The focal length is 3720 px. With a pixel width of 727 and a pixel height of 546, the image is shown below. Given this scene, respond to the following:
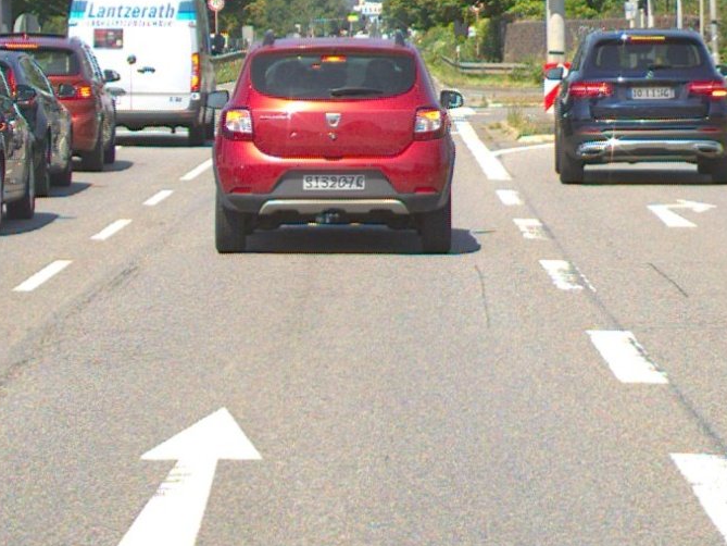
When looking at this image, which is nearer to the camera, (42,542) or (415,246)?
(42,542)

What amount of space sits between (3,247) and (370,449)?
13229mm

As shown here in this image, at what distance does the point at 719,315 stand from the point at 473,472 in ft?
24.8

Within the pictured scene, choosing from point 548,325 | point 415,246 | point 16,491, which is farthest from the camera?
point 415,246

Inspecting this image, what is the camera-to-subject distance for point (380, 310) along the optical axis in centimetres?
2103

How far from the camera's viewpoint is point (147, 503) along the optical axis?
1240 centimetres

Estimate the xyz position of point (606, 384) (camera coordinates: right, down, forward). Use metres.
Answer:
(1.08, 0.49, 16.58)

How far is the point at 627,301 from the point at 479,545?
1048 cm

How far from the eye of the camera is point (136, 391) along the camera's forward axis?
16438mm

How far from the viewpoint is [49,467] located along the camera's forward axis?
44.4ft

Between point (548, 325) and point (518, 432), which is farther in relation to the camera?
point (548, 325)

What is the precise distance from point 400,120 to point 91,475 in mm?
13094

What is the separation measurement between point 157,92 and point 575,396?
36.5 m

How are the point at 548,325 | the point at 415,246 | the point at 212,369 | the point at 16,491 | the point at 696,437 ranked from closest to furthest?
the point at 16,491, the point at 696,437, the point at 212,369, the point at 548,325, the point at 415,246

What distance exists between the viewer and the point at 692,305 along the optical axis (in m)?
21.5

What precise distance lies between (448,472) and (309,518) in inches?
53.0

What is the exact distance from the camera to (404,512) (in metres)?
12.2

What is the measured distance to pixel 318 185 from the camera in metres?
26.2

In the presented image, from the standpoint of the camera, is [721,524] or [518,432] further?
[518,432]

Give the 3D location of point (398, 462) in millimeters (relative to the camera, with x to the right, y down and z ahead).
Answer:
(127, 682, 13566)

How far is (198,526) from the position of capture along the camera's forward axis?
11.7m

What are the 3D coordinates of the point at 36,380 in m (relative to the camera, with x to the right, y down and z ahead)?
(-1.48, 0.48, 16.98)

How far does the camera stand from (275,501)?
40.6 ft
